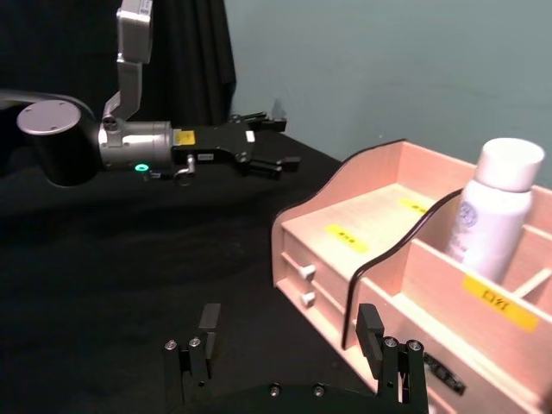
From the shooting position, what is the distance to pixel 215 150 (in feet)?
1.302

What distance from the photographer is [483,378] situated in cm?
19.3

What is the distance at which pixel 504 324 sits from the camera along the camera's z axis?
0.232 metres

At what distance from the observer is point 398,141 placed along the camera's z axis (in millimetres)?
396

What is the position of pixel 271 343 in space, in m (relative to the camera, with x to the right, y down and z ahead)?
(-0.002, 0.129, 0.320)

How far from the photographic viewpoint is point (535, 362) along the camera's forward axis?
22.1 cm

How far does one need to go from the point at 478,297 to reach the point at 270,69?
0.740 meters

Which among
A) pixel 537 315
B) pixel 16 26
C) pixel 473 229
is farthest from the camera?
pixel 16 26

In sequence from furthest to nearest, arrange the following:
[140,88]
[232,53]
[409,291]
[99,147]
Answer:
1. [232,53]
2. [99,147]
3. [140,88]
4. [409,291]

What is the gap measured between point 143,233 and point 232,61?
681 millimetres

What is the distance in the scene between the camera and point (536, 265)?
0.854ft

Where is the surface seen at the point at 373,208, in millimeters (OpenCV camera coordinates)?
(110, 1, 372)

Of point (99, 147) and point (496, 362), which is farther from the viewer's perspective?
point (99, 147)

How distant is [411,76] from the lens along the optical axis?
51.9 cm

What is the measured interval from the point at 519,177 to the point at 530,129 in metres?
0.250

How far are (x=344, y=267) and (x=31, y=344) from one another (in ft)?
1.006

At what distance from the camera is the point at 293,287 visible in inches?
14.77

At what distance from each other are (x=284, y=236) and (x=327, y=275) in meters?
0.070

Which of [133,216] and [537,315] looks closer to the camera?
[537,315]

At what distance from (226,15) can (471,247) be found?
0.937m

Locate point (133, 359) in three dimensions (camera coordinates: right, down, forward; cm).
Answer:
(-12.8, 13.9, 30.8)

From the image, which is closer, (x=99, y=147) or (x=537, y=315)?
(x=537, y=315)

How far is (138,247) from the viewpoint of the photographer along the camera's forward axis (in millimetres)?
456
